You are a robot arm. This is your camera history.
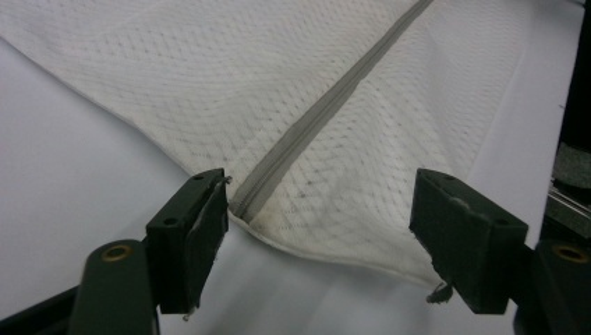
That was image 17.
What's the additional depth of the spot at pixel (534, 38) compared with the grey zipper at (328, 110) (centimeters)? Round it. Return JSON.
{"answer_cm": 8}
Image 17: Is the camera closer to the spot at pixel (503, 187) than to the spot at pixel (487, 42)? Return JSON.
{"answer": true}
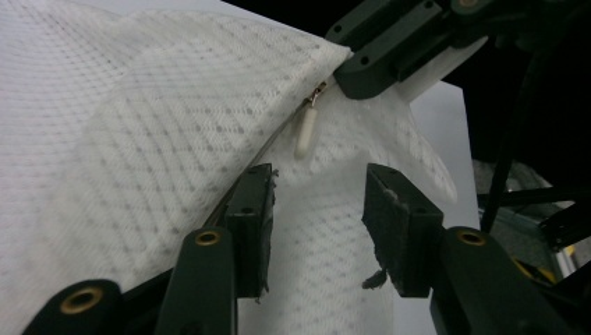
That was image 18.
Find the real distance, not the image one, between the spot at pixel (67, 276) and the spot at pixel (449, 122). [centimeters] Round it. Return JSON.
{"answer_cm": 25}
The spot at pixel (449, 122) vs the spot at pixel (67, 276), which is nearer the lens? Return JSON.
{"answer": "spot at pixel (67, 276)"}
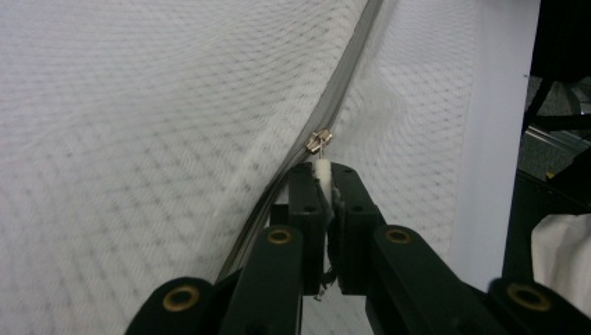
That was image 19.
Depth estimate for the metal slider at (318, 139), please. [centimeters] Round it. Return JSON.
{"answer_cm": 13}
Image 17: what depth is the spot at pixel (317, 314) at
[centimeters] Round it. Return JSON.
{"answer_cm": 12}
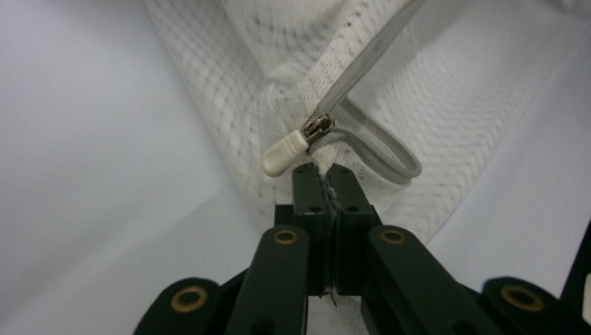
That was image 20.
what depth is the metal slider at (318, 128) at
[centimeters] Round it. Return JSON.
{"answer_cm": 11}
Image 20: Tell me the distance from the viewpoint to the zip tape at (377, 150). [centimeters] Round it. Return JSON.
{"answer_cm": 14}
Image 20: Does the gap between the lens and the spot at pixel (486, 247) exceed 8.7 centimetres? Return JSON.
{"answer": true}
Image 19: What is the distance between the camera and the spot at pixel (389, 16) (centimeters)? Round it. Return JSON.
{"answer_cm": 22}
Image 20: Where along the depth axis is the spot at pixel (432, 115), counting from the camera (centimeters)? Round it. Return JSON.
{"answer_cm": 17}
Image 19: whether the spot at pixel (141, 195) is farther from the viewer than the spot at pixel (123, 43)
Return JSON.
{"answer": false}
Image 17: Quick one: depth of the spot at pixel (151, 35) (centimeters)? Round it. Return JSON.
{"answer_cm": 19}
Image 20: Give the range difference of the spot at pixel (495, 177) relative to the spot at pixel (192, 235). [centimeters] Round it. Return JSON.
{"answer_cm": 4}
